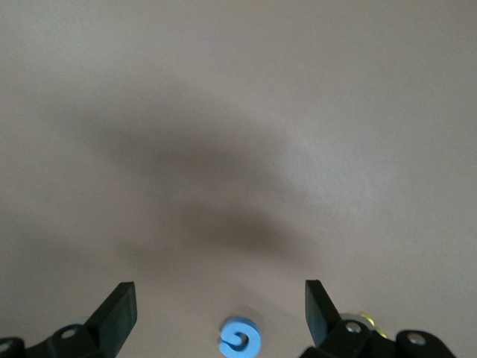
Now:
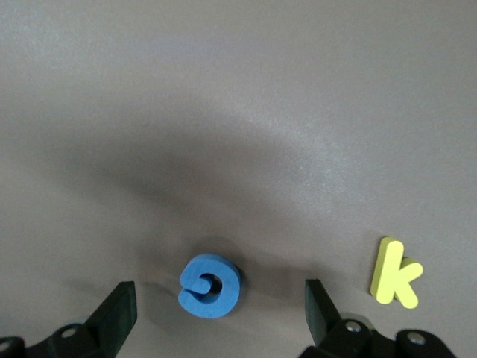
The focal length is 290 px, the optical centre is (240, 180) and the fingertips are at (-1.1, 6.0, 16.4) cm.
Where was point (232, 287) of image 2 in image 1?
[256, 342]
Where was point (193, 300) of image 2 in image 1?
[229, 349]
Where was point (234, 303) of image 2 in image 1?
[256, 353]
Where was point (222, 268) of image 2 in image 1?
[249, 328]
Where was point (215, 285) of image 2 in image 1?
[244, 340]
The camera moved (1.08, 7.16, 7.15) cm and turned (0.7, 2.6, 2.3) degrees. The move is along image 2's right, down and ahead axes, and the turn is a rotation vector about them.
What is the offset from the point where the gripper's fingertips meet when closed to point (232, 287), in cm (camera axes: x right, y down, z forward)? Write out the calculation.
In image 1: (256, 342)
Lens distortion: small
With the camera's turn undone = (256, 342) rotated by (-0.7, -2.6, -2.3) degrees = (249, 346)
Shift in y = 346 - 287 = 59 px
Pixels from centre = 346 - 180 = 166 px
Depth = (focal length · move down - pixels from centre · move ahead) / shift = (290 · 7.16 - 166 · 7.15) / 59 = (2076.4 - 1186.9) / 59 = 889.5 / 59 = 15.1 cm
Right of the camera = (x - centre x) · depth / focal length = (232 - 240) · 15.1 / 290 = -0.4 cm
Down from the camera = (y - centre y) · depth / focal length = (287 - 180) · 15.1 / 290 = 5.6 cm
From the fingertips = (right, down, depth) - fingertips = (-0.4, 5.6, 15.1) - (-1.1, 6.0, 16.4) = (0.7, -0.4, -1.3) cm
Between the fingers? yes
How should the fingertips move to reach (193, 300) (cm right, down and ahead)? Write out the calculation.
In image 1: (229, 349)
Lens distortion: small
With the camera's turn undone = (229, 349) rotated by (-0.7, -2.6, -2.3) degrees = (223, 355)
Shift in y = 355 - 300 = 55 px
Pixels from centre = 355 - 180 = 175 px
Depth = (focal length · move down - pixels from centre · move ahead) / shift = (290 · 7.16 - 175 · 7.15) / 55 = (2076.4 - 1251.25) / 55 = 825.15 / 55 = 15.0 cm
Right of the camera = (x - centre x) · depth / focal length = (193 - 240) · 15.0 / 290 = -2.4 cm
Down from the camera = (y - centre y) · depth / focal length = (300 - 180) · 15.0 / 290 = 6.2 cm
From the fingertips = (right, down, depth) - fingertips = (-2.4, 6.2, 15.0) - (-1.1, 6.0, 16.4) = (-1.3, 0.2, -1.4) cm
Between the fingers? yes
